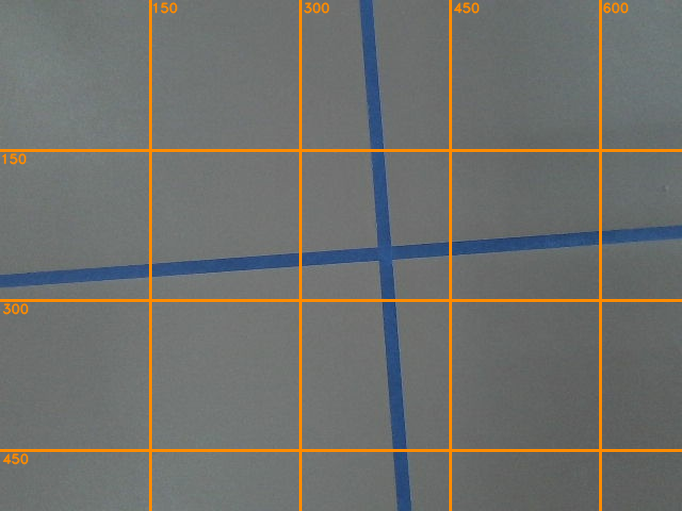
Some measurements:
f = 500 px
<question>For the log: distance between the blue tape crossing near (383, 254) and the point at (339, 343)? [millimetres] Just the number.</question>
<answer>73</answer>
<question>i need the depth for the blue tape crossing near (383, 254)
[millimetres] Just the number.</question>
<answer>364</answer>
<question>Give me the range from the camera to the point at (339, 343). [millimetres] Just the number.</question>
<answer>362</answer>
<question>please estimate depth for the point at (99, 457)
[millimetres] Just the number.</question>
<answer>367</answer>
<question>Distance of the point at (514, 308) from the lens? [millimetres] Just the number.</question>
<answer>357</answer>
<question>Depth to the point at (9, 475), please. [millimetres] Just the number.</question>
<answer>370</answer>
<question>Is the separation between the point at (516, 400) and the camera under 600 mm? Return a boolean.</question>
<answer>True</answer>
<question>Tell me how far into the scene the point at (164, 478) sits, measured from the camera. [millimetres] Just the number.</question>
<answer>364</answer>
